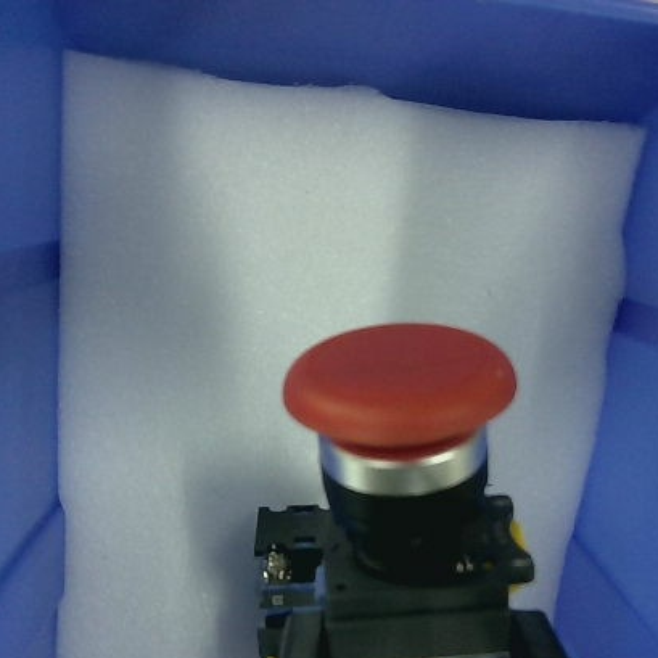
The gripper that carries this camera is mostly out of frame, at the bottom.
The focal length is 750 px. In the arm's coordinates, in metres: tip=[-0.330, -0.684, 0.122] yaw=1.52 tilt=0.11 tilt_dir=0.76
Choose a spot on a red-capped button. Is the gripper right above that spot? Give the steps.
Red-capped button: pixel (398, 403)
Spot straight below the gripper: (415, 655)
Gap right in the picture ≈ -0.005 m
Gap up in the picture ≈ 0.058 m
Picture right, in the arm's axes = (cos(yaw), sin(yaw)) = (cos(1.52), sin(1.52)) = (0.051, 0.999)
Picture up, in the arm's axes = (-sin(yaw), cos(yaw)) = (-0.999, 0.051)
Move = gap right × picture right + gap up × picture up = -0.005 × (0.051, 0.999) + 0.058 × (-0.999, 0.051) = (-0.058, -0.002) m
Target = tip + move = (-0.330, -0.684) + (-0.058, -0.002) = (-0.388, -0.686) m
Distance to move = √((-0.058)² + (-0.002)²) = 0.058 m
Lined up (within 0.02 m)? 0.058 ≥ 0.02, so no
